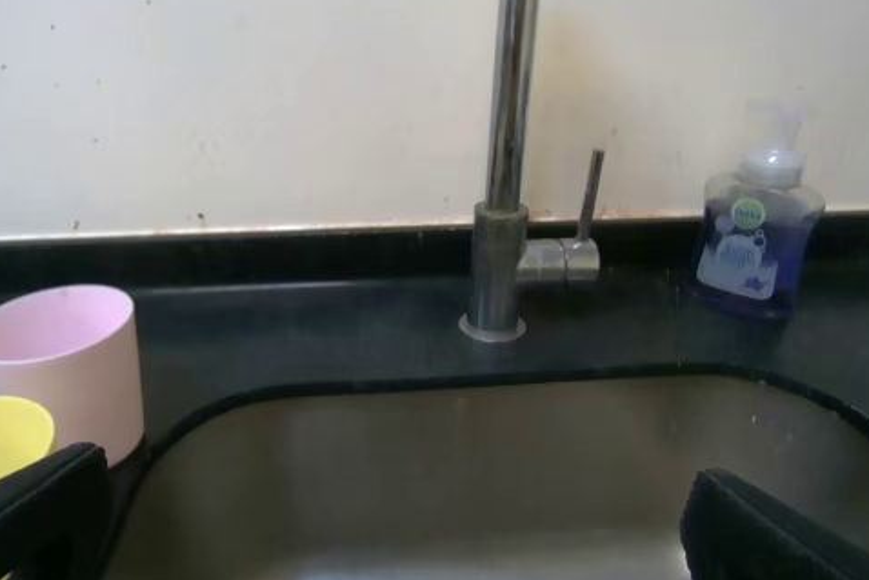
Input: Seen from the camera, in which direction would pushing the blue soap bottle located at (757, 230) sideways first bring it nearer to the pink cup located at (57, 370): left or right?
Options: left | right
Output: left
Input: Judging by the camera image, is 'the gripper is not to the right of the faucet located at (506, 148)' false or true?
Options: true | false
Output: true
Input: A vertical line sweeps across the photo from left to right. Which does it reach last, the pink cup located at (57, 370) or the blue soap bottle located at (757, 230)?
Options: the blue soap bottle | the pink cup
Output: the blue soap bottle
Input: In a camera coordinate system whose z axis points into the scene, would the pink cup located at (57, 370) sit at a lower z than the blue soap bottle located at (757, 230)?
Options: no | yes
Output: yes
